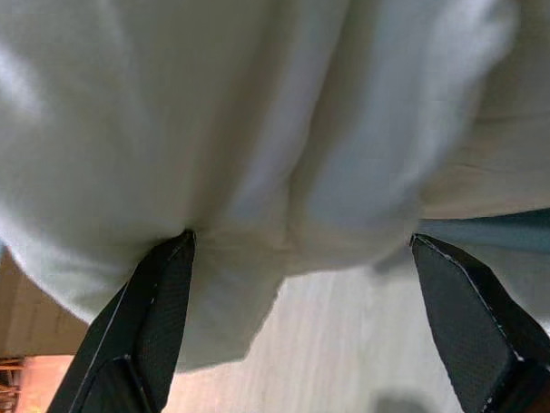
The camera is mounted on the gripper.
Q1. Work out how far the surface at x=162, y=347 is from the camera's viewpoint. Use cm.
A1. 8.0 cm

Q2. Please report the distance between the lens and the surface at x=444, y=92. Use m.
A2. 0.086 m

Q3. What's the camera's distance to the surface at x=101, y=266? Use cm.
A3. 8.7 cm

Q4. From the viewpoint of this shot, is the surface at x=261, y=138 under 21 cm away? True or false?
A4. true

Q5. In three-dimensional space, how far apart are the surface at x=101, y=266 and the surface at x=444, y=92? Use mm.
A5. 89 mm

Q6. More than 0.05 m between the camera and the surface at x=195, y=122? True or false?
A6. true

